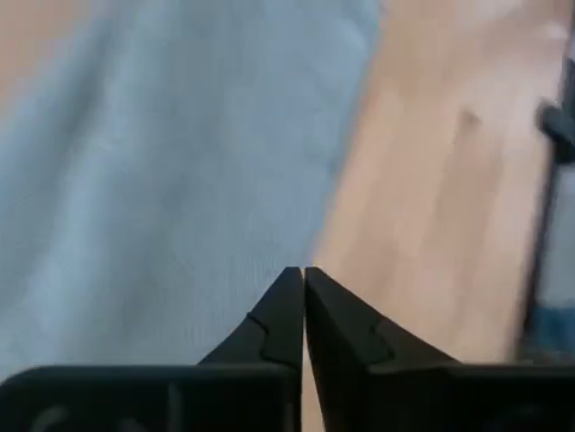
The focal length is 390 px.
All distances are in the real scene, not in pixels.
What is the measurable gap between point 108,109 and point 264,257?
10.2 cm

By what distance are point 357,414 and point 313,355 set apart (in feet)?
0.095

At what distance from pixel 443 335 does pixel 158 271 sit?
17.1 cm

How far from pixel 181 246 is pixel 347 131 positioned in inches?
4.76

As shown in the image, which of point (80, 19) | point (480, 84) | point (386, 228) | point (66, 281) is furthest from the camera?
point (480, 84)

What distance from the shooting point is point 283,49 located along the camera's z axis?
0.226 metres

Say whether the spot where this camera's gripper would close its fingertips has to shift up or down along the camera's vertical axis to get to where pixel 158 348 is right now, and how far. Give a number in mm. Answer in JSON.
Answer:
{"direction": "down", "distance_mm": 38}

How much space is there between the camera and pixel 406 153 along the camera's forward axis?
0.827 feet

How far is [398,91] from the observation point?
0.851 feet

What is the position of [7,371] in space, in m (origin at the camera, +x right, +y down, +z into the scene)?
(-0.107, 0.059, 0.141)

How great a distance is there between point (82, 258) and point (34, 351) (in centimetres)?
4.0

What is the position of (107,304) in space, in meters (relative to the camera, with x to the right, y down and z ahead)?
(-0.077, 0.037, 0.160)

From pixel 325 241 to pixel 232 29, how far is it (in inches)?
5.03

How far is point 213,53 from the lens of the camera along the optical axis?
0.206 metres

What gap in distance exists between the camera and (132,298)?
165 millimetres

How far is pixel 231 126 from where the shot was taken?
202 millimetres

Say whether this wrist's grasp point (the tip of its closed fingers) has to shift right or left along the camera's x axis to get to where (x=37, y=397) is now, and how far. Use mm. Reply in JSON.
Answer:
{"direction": "left", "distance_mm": 27}

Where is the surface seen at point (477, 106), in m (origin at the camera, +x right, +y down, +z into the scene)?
(0.139, -0.081, 0.292)

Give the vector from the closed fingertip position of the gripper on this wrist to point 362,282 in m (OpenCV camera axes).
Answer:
(0.037, 0.017, 0.108)

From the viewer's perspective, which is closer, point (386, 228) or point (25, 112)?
point (25, 112)

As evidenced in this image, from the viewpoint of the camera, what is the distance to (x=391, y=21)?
27.0cm

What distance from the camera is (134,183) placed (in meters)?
0.175

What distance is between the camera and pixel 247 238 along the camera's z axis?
0.635ft

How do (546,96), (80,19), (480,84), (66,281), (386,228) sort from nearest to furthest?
1. (66,281)
2. (80,19)
3. (386,228)
4. (480,84)
5. (546,96)

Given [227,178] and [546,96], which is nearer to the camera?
[227,178]

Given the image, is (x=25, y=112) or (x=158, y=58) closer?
(x=25, y=112)

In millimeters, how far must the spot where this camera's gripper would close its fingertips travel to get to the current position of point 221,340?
86
